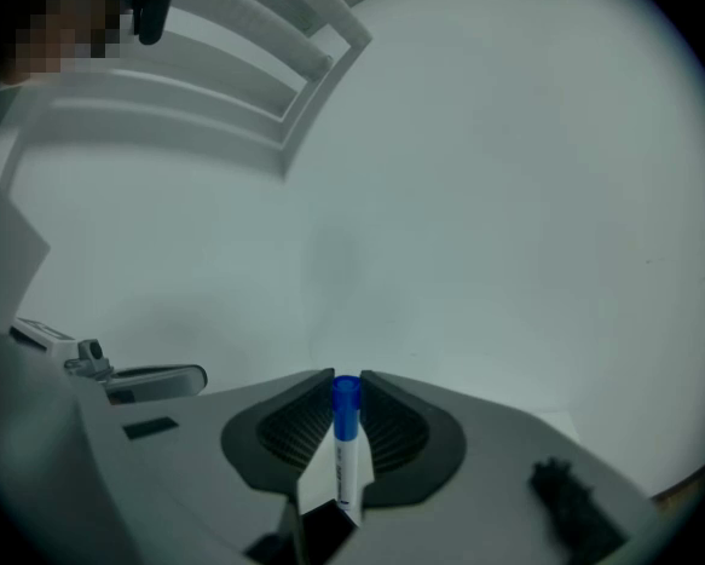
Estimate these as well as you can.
measured depth of the point at <221, 388> - 417mm.
blue cap pixel - <346, 408>
farthest of the point at <463, 309> and the point at <287, 196> - The point at <287, 196>.
